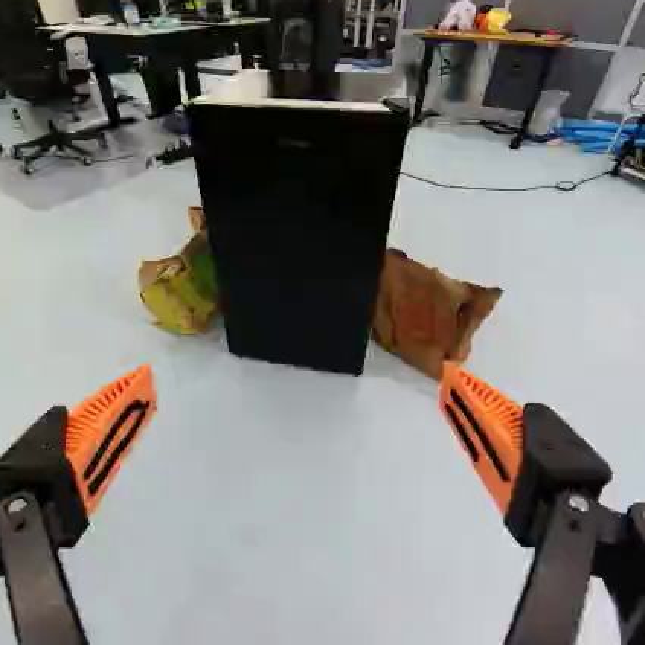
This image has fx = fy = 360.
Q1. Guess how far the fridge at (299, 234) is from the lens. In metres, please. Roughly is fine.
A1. Somewhere near 0.87 metres.

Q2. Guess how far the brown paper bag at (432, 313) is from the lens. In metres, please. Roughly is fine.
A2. Somewhere near 1.13 metres.

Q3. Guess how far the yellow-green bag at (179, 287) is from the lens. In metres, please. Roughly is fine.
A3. Somewhere near 1.24 metres.

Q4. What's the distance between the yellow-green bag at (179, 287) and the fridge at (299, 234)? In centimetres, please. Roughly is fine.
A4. Just about 56 centimetres.

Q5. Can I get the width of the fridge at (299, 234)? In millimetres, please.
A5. 436 millimetres or so.

